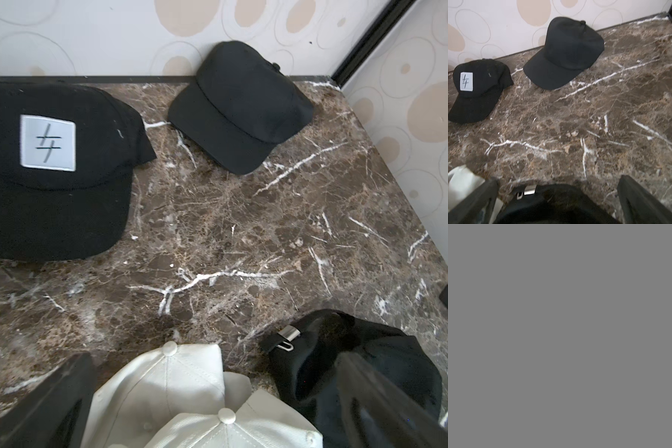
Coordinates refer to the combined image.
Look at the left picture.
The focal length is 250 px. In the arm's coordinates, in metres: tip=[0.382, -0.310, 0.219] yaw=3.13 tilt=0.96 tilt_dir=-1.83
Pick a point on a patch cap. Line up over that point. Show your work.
Patch cap: at (45, 170)
Where the gripper would land: (158, 357)
Gap right in the image ≈ -0.134 m
Gap up in the image ≈ 0.165 m
Image right, in the arm's axes = (cos(yaw), sin(yaw)) = (cos(3.13), sin(3.13)) = (-1.000, 0.012)
Image up, in the arm's axes = (-sin(yaw), cos(yaw)) = (-0.012, -1.000)
Move = gap right × image right + gap up × image up = -0.134 × (-1.000, 0.012) + 0.165 × (-0.012, -1.000) = (0.132, -0.167) m
Target = tip + move = (0.382, -0.310) + (0.132, -0.167) = (0.514, -0.477) m
Distance to move = √(0.132² + (-0.167)²) = 0.213 m
Already lined up (within 0.02 m)? 0.213 ≥ 0.02, so no
